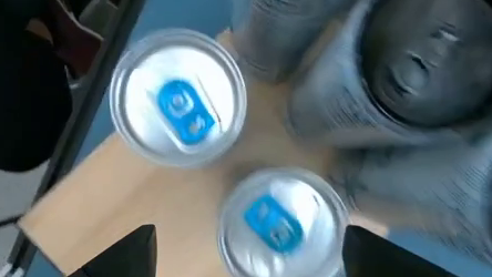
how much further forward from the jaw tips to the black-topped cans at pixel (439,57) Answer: roughly 2.2 cm
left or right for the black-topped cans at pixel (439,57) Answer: right
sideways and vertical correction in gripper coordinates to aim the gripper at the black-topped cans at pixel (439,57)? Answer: 5.7 cm to the right, 5.3 cm up
